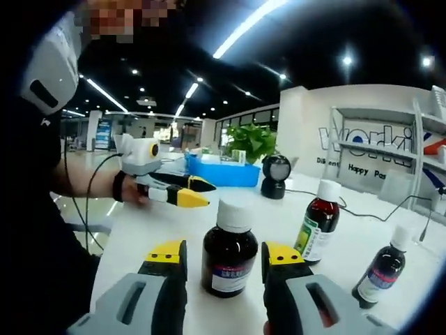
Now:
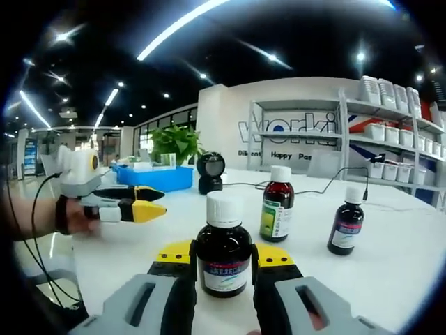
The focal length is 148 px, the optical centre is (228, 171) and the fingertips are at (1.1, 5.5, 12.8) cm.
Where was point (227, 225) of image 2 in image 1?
[233, 230]
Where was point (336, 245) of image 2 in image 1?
[360, 294]
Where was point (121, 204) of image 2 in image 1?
[170, 188]
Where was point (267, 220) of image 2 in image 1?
[301, 238]
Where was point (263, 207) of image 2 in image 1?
[302, 223]
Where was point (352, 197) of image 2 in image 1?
[398, 240]
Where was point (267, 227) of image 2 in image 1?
[299, 246]
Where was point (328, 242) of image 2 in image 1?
[355, 286]
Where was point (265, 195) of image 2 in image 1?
[308, 211]
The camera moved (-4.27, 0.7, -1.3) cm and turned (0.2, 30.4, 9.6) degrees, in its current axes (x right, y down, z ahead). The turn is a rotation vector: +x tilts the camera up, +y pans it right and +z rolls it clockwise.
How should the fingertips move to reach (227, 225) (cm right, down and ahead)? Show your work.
In image 1: (233, 230)
Lens distortion: small
Corrected for the turn = (233, 230) rotated by (-0.2, -30.4, -9.6) degrees = (160, 243)
Shift in x = 160 - 227 = -67 px
Pixels from centre = 160 - 228 = -68 px
Depth = (focal length · move right - pixels from centre · move ahead) / shift = (148 · (-4.27) - (-68) · (-1.3)) / (-67) = (-631.96 - 88.4) / (-67) = -720.36 / (-67) = 10.8 cm
Right of the camera ≈ -0.1 cm
Down from the camera ≈ 4.1 cm
Offset = (right, down, depth) - fingertips = (-0.1, 4.1, 10.8) - (1.1, 5.5, 12.8) = (-1.2, -1.4, -2.0) cm
Between the fingers? maybe
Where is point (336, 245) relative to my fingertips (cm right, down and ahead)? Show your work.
In image 1: (360, 294)
Lens distortion: too large to triangulate
Depth by eye ≈ 14.7 cm
Right of the camera ≈ 15.2 cm
Down from the camera ≈ 10.3 cm
Offset = (right, down, depth) - fingertips = (15.2, 10.3, 14.7) - (1.1, 5.5, 12.8) = (14.1, 4.8, 1.9) cm
Between the fingers? no
